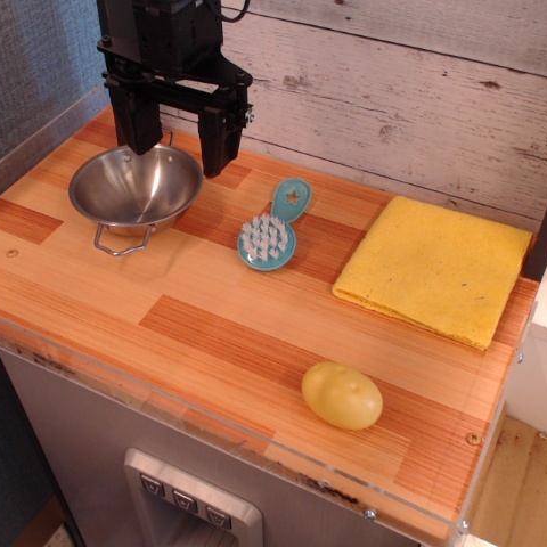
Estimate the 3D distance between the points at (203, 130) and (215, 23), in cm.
6.2
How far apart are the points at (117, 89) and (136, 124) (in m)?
0.028
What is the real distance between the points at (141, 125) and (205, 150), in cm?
5.6
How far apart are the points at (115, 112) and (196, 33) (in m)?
0.075
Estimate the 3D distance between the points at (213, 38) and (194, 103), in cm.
4.0
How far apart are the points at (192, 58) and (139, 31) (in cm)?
3.2
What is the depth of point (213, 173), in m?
0.420
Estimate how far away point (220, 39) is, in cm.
40.9
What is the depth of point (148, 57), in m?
0.388
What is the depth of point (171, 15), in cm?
36.2
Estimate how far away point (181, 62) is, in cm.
38.1
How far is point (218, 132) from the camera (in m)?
0.394
